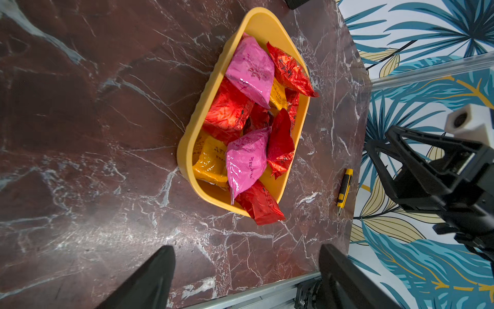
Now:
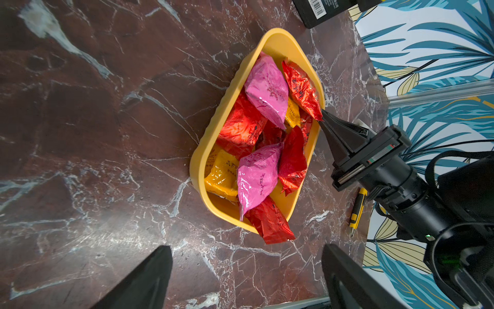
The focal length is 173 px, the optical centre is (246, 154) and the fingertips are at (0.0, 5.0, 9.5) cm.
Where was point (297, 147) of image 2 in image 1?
[284, 129]
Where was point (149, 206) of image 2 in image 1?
[138, 198]
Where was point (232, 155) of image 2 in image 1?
[220, 141]
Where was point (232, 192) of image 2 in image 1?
[222, 178]
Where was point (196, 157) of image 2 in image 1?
[183, 145]
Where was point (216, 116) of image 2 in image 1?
[201, 102]
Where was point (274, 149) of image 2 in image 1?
[262, 133]
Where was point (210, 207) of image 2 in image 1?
[201, 194]
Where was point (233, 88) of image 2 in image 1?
[217, 73]
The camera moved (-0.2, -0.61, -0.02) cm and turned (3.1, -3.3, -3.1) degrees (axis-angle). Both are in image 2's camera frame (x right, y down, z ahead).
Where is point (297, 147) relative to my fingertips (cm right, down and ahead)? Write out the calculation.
Same point in image 1: (284, 129)
Lens distortion: small
Without the rotation = (284, 129) rotated by (-3.1, 3.3, 3.1) degrees = (295, 141)
Disparity in y = 141 - 147 = -6 px, too small to triangulate
Depth by eye: about 21.4 cm
Right of the camera = (x - centre x) * depth / focal length = (297 - 246) * 21.4 / 173 = 6.3 cm
Down from the camera = (y - centre y) * depth / focal length = (147 - 154) * 21.4 / 173 = -0.9 cm
Offset = (right, down, depth) - fingertips = (6.3, -0.9, 21.4) - (0.0, 5.0, 9.5) = (6.3, -5.9, 11.9) cm
Between the fingers? no
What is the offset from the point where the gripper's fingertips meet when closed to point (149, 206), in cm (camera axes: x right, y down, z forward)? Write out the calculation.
Same point in image 1: (138, 198)
Lens distortion: small
Without the rotation = (138, 198) rotated by (-3.1, 3.3, 3.1) degrees = (148, 201)
Disparity in y = 201 - 206 = -5 px, too small to triangulate
Depth by eye: about 20.1 cm
Right of the camera: about -11.2 cm
Down from the camera: about 5.7 cm
Offset = (right, down, depth) - fingertips = (-11.2, 5.7, 20.1) - (0.0, 5.0, 9.5) = (-11.2, 0.7, 10.6) cm
Between the fingers? no
